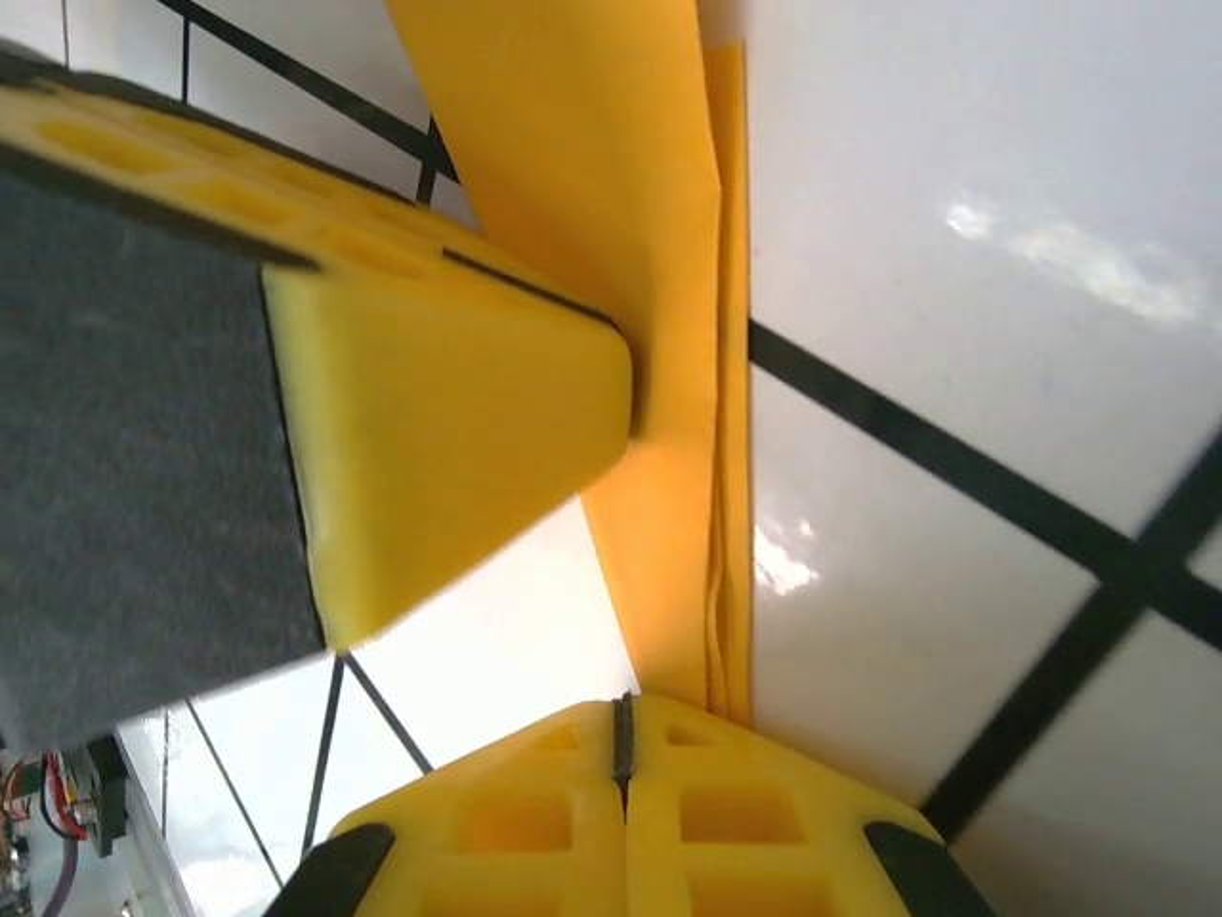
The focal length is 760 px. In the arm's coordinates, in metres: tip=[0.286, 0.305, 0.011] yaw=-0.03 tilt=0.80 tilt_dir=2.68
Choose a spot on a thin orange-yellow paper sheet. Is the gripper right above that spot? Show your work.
Thin orange-yellow paper sheet: pixel (569, 106)
Going straight down, the gripper lands at: (650, 731)
Gap right in the picture ≈ -0.005 m
Gap up in the picture ≈ 0.075 m
Picture right, in the arm's axes = (cos(yaw), sin(yaw)) = (cos(-0.03), sin(-0.03)) = (1.000, -0.030)
Picture up, in the arm's axes = (-sin(yaw), cos(yaw)) = (0.030, 1.000)
Move = gap right × picture right + gap up × picture up = -0.005 × (1.000, -0.030) + 0.075 × (0.030, 1.000) = (-0.003, 0.075) m
Goal = tip + move = (0.286, 0.305) + (-0.003, 0.075) = (0.283, 0.380) m
Length of the move = √((-0.003)² + 0.075²) = 0.075 m
Lined up (within 0.02 m)? 0.075 ≥ 0.02, so no
